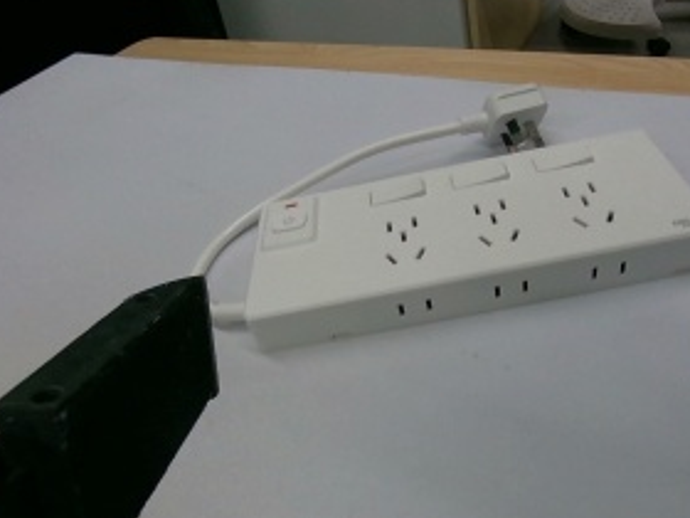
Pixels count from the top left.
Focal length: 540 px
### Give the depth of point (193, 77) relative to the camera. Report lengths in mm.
544

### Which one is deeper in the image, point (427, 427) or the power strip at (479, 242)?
power strip at (479, 242)

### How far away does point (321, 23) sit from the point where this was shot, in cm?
162.3

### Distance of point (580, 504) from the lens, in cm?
17.3

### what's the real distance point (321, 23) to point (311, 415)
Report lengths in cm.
159.5

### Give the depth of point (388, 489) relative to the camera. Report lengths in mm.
196

